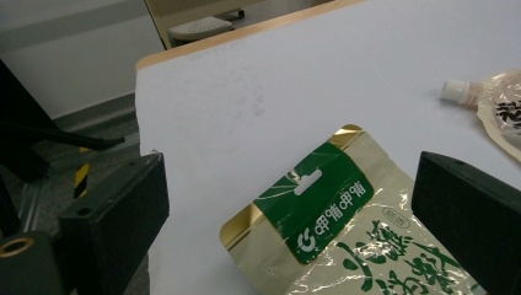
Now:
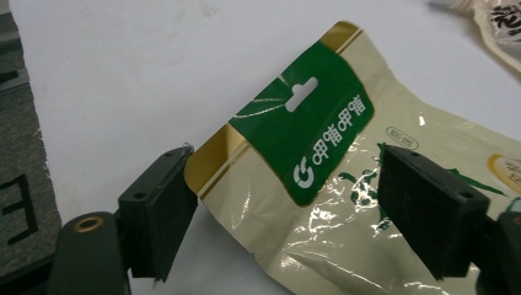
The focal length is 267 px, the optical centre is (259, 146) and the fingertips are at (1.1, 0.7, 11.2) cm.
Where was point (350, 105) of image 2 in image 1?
[351, 188]
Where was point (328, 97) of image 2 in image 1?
[331, 184]
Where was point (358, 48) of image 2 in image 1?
[360, 145]
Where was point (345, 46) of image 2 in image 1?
[349, 143]
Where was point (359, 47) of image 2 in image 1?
[361, 144]
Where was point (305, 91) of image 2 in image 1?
[311, 180]
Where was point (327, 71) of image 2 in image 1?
[331, 164]
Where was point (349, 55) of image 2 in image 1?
[352, 151]
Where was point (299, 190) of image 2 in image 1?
[301, 253]
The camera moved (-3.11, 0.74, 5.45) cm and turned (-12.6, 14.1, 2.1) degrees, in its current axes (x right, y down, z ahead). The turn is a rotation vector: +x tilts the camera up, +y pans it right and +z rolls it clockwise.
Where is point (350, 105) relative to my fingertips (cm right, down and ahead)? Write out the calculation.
Same point in image 1: (351, 188)
Lens distortion: small
Without the rotation = (351, 188) rotated by (12.6, -14.1, -2.1) degrees = (282, 126)
Disparity in x = 282 - 350 = -68 px
Pixels from centre = 282 - 259 = 23 px
Depth = (focal length * move right - pixels from centre * move ahead) / disparity = (267 * (-3.11) - 23 * 5.45) / (-68) = (-830.37 - 125.35) / (-68) = -955.72 / (-68) = 14.1 cm
Right of the camera = (x - centre x) * depth / focal length = (350 - 259) * 14.1 / 267 = 4.8 cm
Down from the camera = (y - centre y) * depth / focal length = (105 - 146) * 14.1 / 267 = -2.2 cm
From the fingertips = (right, down, depth) - fingertips = (4.8, -2.2, 14.1) - (1.1, 0.7, 11.2) = (3.7, -2.9, 2.9) cm
Would closing now pinch that exact spot? no
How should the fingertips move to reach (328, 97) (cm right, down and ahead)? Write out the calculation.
Same point in image 1: (331, 184)
Lens distortion: small
Without the rotation = (331, 184) rotated by (12.6, -14.1, -2.1) degrees = (263, 123)
Disparity in x = 263 - 328 = -65 px
Pixels from centre = 263 - 259 = 4 px
Depth = (focal length * move right - pixels from centre * move ahead) / disparity = (267 * (-3.11) - 4 * 5.45) / (-65) = (-830.37 - 21.8) / (-65) = -852.17 / (-65) = 13.1 cm
Right of the camera = (x - centre x) * depth / focal length = (328 - 259) * 13.1 / 267 = 3.4 cm
Down from the camera = (y - centre y) * depth / focal length = (97 - 146) * 13.1 / 267 = -2.4 cm
From the fingertips = (right, down, depth) - fingertips = (3.4, -2.4, 13.1) - (1.1, 0.7, 11.2) = (2.3, -3.1, 1.9) cm
Would closing now pinch that exact spot? no
